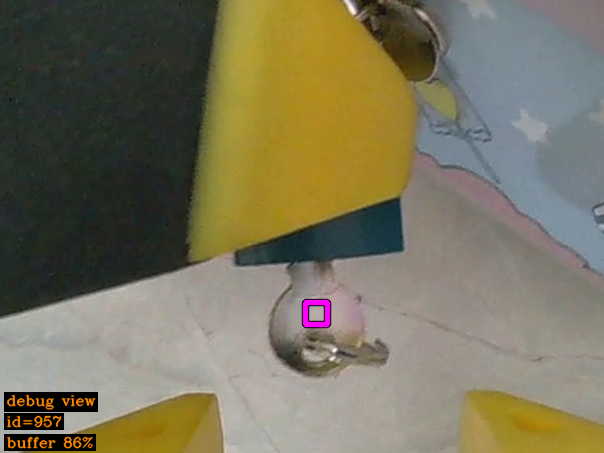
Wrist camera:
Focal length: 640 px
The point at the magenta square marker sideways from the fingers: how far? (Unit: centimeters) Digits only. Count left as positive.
+0.3
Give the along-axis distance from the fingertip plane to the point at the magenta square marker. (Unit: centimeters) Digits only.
0.6
